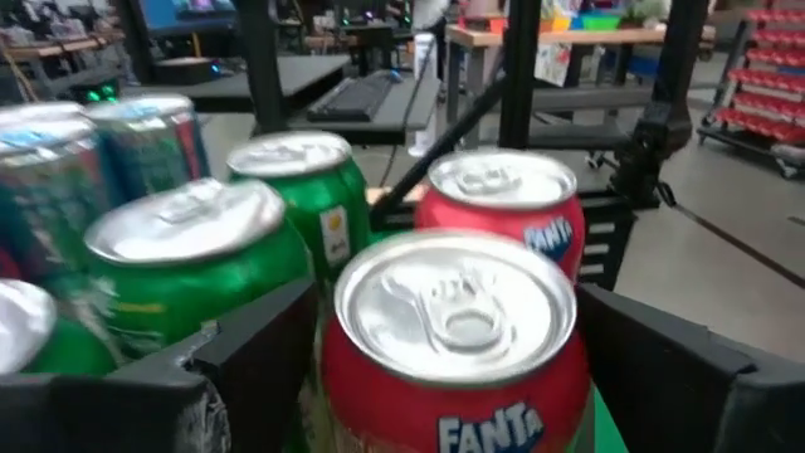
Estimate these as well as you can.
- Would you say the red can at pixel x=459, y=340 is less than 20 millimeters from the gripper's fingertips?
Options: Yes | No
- No
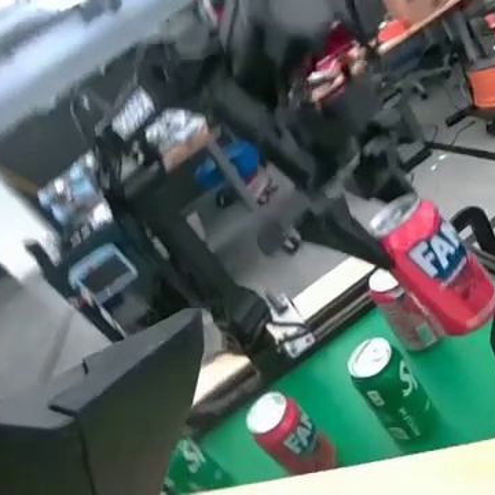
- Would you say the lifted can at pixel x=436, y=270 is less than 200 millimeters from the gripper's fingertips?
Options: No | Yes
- No
